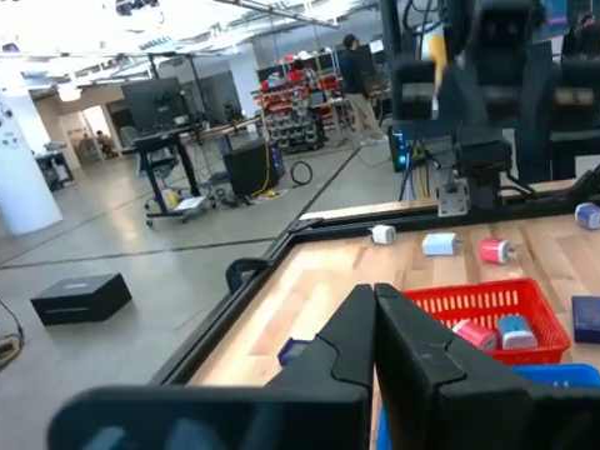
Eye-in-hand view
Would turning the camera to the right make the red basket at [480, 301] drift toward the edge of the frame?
no
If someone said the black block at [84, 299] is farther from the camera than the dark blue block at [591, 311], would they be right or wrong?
right
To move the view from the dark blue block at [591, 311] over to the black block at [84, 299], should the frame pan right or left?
left
